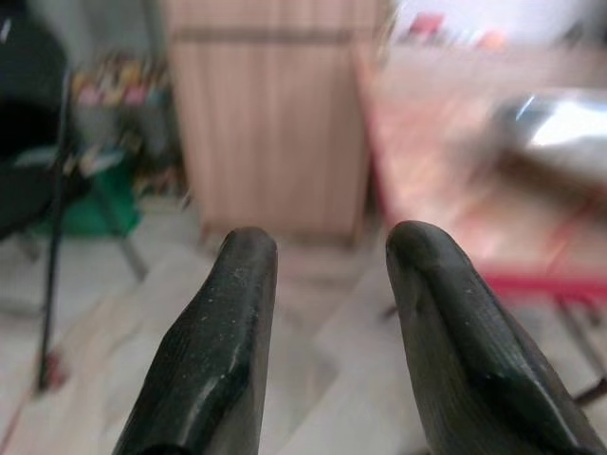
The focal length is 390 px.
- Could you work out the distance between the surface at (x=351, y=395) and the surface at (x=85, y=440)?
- 58.8 cm
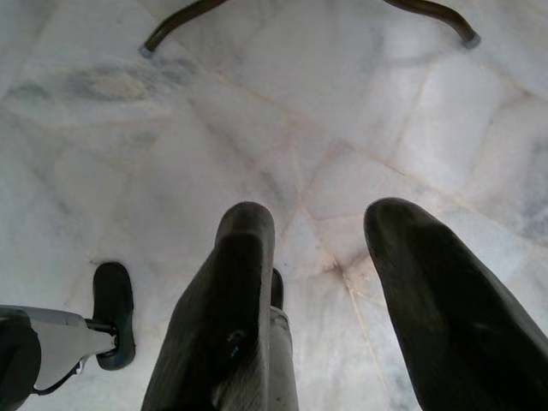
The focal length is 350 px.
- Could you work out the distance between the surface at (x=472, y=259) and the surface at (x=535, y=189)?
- 71.7 cm
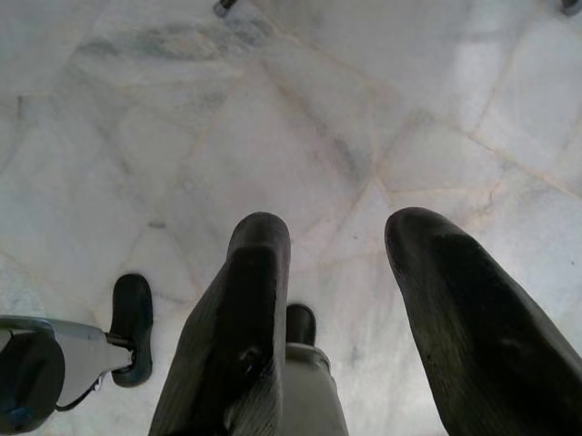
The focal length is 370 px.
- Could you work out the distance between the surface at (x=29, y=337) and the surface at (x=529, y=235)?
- 71.2 cm
